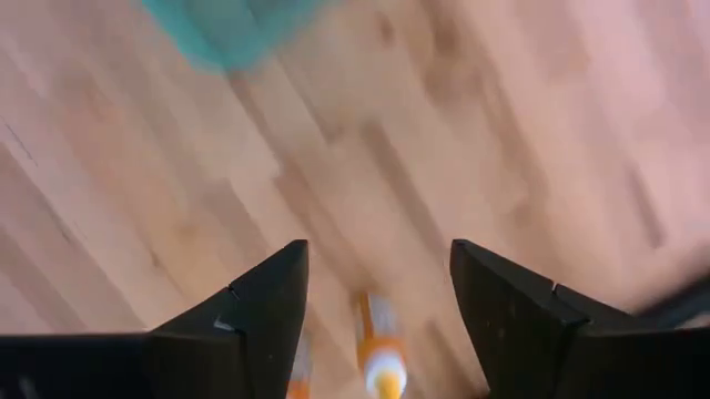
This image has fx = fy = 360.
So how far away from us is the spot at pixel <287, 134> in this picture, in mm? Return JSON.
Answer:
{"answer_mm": 293}
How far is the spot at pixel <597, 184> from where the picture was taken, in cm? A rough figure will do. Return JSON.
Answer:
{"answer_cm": 31}
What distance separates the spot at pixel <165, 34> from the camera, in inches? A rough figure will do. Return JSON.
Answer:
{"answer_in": 11}
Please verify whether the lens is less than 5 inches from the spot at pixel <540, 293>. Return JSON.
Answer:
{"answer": true}
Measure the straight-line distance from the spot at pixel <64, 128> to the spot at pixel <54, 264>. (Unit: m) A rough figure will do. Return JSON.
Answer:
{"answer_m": 0.12}
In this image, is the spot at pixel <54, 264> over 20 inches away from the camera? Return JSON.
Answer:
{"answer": false}
